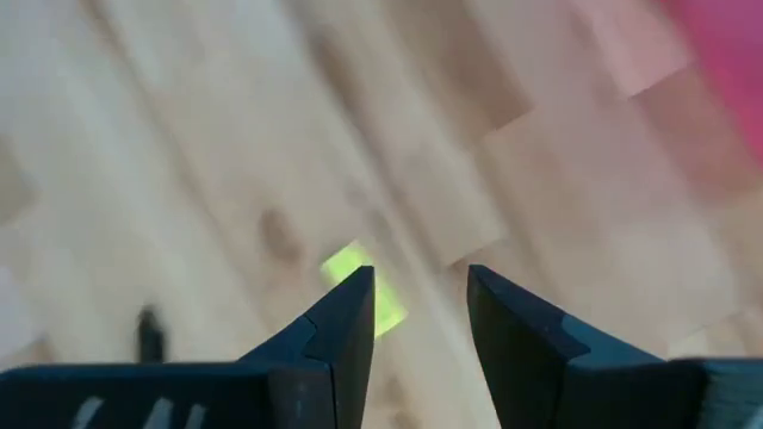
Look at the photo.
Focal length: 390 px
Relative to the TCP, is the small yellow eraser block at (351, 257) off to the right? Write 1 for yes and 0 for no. 0
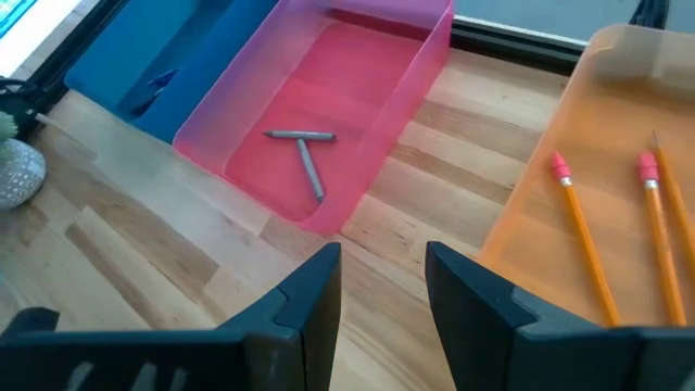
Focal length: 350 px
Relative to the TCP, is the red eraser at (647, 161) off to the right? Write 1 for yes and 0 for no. 1
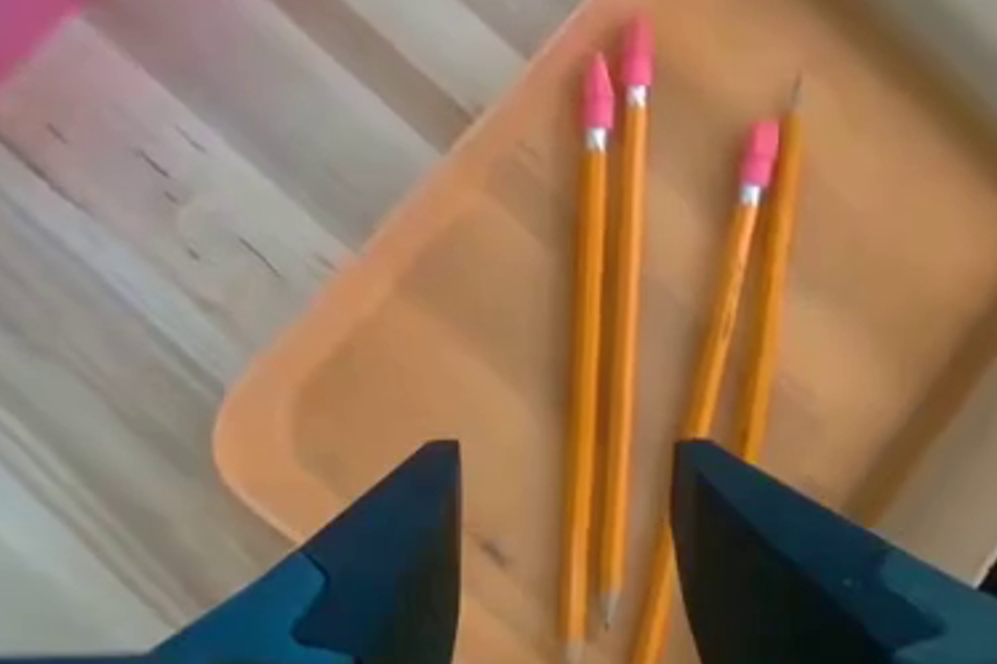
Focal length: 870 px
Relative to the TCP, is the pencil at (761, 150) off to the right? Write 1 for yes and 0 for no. 1
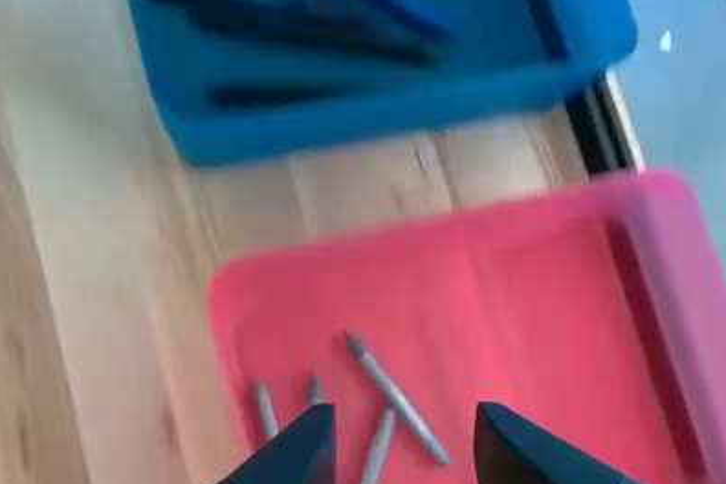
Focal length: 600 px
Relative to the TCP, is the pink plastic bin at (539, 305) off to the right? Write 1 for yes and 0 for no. 1
